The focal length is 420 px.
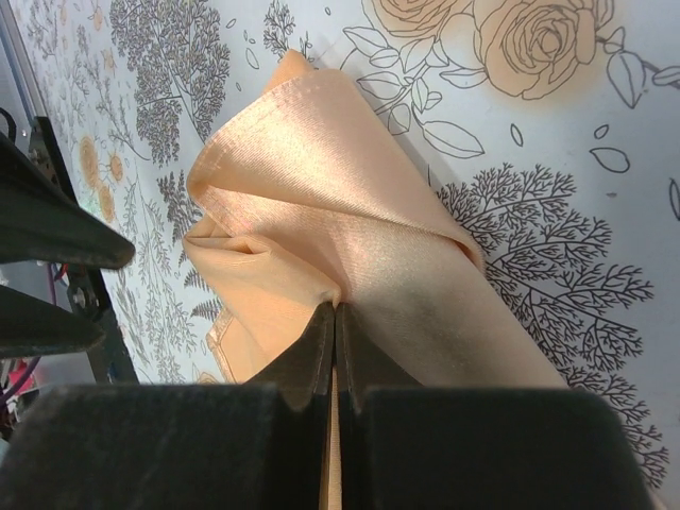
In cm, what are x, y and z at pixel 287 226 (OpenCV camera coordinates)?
(-1.8, -1.1, 14.4)

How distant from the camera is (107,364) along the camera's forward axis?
1.269ft

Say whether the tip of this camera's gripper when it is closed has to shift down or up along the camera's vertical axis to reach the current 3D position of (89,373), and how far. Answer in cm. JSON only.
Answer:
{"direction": "down", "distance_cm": 10.2}

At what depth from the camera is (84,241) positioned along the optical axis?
0.122 metres

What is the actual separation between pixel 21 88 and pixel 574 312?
0.534 meters

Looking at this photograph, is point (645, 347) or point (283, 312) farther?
point (283, 312)

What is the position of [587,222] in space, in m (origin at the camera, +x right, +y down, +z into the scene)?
(0.058, -0.009, 0.098)

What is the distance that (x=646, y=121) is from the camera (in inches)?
3.42

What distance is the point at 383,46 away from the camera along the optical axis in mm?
127

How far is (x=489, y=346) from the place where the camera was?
112 millimetres

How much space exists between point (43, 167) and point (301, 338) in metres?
0.417

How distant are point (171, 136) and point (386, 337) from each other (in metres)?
0.169

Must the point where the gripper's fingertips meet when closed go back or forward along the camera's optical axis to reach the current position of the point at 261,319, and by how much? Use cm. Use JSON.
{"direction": "forward", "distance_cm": 2.1}

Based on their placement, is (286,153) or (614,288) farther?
(286,153)

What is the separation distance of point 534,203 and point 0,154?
159mm

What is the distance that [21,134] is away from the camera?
1.441 ft

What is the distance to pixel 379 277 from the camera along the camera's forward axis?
12.9 cm

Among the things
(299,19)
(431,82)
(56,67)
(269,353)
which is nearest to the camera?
(431,82)

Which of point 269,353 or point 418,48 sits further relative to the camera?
point 269,353

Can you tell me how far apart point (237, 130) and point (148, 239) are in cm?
16.9

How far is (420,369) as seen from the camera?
0.418ft

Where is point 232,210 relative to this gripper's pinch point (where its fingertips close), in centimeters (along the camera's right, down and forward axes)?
(-3.9, -3.7, 0.5)

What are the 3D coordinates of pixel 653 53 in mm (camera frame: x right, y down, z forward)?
(64, -42, 84)

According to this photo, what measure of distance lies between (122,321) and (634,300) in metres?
0.344

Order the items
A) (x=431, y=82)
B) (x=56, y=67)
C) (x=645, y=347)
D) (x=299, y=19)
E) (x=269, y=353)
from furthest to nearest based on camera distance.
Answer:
1. (x=56, y=67)
2. (x=269, y=353)
3. (x=299, y=19)
4. (x=431, y=82)
5. (x=645, y=347)

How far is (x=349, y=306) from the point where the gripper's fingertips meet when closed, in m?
0.012

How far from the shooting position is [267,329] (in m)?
0.172
